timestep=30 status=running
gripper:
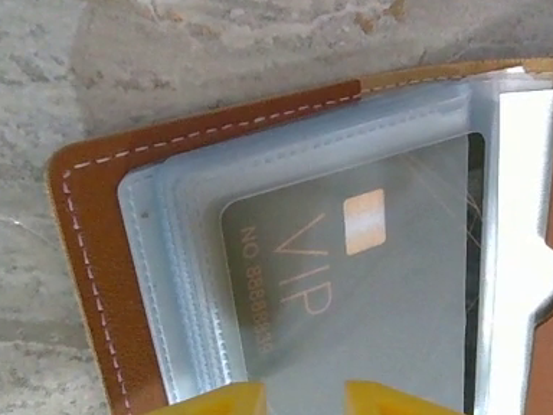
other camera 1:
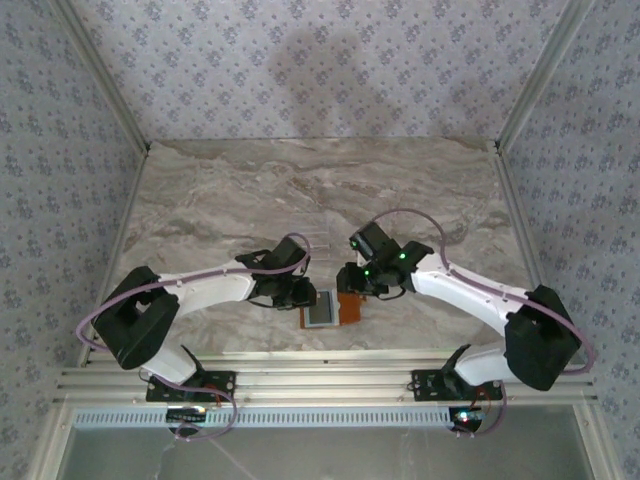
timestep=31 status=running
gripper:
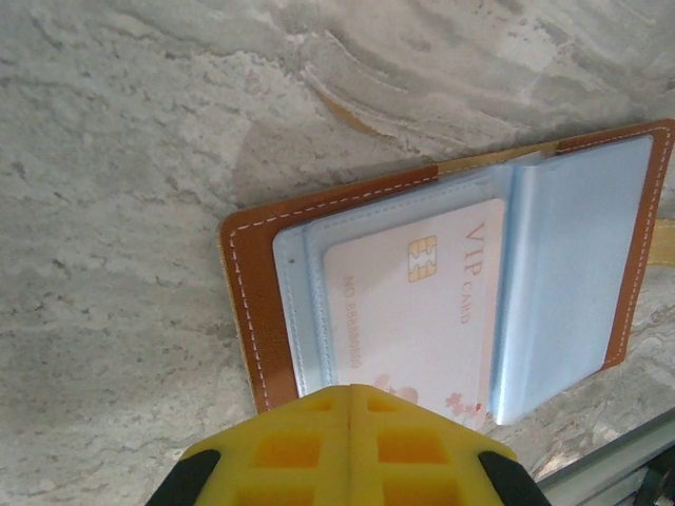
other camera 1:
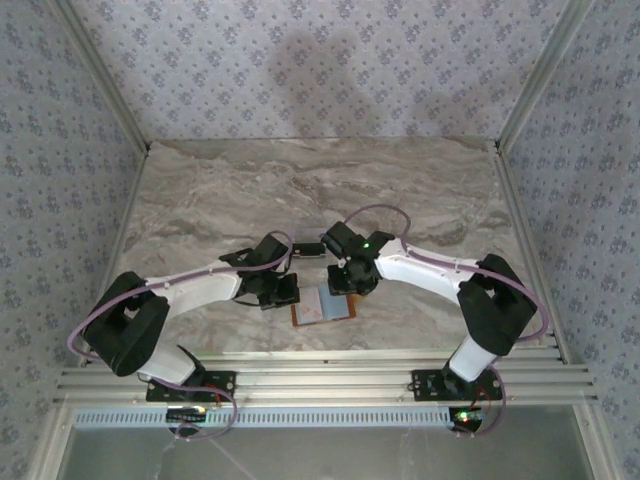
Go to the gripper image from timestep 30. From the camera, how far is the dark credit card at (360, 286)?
around 104 millimetres

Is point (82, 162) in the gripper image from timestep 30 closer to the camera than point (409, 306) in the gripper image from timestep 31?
yes

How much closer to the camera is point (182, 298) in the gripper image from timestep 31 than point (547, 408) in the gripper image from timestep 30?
51 millimetres

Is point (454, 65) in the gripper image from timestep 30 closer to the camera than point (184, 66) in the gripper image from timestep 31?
no

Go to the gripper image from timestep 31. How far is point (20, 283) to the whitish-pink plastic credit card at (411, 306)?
around 85 millimetres

